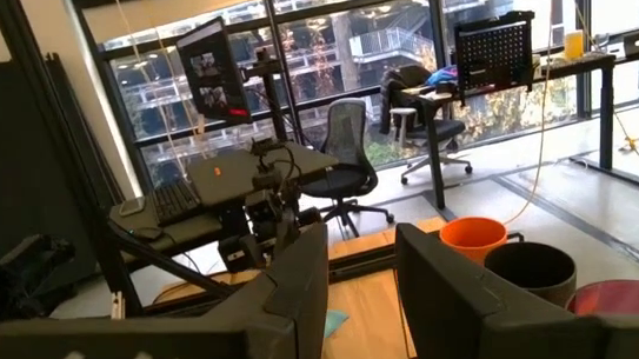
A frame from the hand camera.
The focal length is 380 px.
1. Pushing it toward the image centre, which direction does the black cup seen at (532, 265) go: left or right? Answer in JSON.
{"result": "left"}
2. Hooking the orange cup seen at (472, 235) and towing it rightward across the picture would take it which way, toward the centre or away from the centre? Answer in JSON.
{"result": "away from the centre"}
